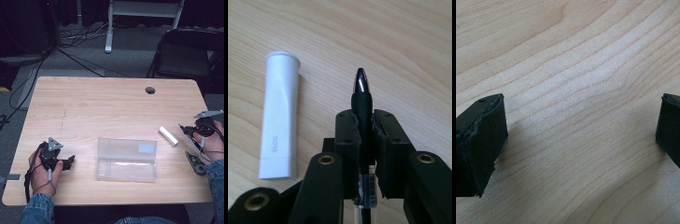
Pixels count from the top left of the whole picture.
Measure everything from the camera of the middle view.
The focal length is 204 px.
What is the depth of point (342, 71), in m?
0.175
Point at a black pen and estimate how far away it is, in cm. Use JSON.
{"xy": [361, 89], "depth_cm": 10.5}
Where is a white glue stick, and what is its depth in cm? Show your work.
Location: (280, 117)
Opposite edges: (263, 114), (296, 115)
Apparent size = √((296 - 263)² + (115 - 114)²) = 33 px
True size ≈ 2.2 cm
Depth = focal length × true size / apparent size = 204 × 2.2 / 33 = 13.6 cm
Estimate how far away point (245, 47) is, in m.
0.184
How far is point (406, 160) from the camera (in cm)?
7.4
